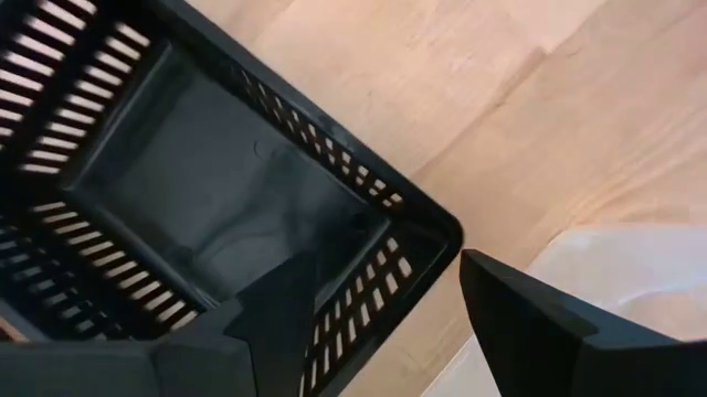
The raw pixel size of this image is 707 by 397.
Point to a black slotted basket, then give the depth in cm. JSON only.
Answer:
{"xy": [166, 176], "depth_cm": 16.4}

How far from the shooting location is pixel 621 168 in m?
0.15

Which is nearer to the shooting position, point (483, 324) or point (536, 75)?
point (483, 324)

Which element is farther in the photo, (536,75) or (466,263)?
(536,75)

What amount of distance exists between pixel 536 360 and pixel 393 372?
11.2 cm

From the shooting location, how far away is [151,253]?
0.548 ft

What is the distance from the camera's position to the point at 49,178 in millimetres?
160

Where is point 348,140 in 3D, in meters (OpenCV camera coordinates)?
(-0.002, -0.018, 0.106)

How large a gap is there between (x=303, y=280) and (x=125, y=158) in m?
0.13

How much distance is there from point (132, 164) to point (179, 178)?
0.02 m

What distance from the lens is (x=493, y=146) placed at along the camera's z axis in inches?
6.15

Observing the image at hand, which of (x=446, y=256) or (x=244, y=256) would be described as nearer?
(x=446, y=256)

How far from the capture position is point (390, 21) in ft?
0.51

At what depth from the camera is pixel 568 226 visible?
0.516ft

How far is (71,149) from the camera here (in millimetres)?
161

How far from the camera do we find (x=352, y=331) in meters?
0.13

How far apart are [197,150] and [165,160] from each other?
16 millimetres

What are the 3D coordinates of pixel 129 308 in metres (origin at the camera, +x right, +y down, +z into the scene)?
(-0.096, 0.045, 0.150)
